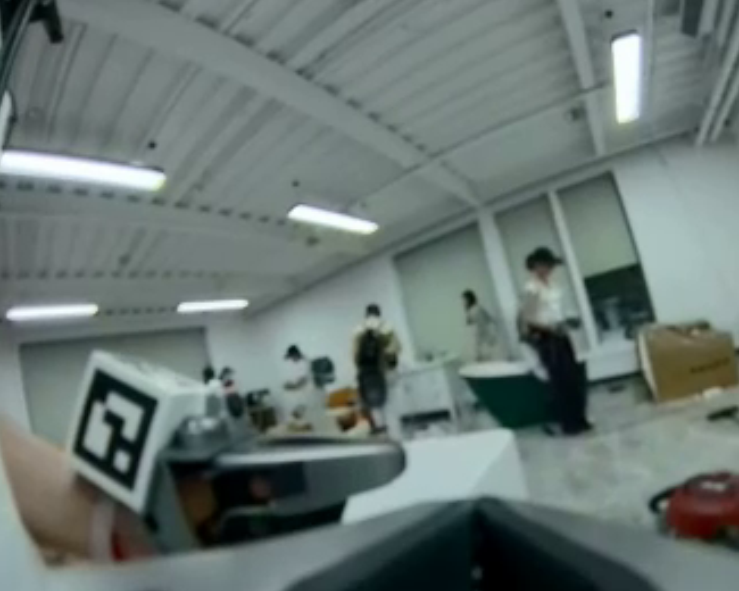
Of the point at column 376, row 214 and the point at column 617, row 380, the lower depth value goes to the point at column 617, row 380.
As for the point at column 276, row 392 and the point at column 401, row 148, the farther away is the point at column 276, row 392.
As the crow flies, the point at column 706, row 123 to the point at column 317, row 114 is 3.77 m.
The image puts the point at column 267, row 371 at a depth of 7.07 m.
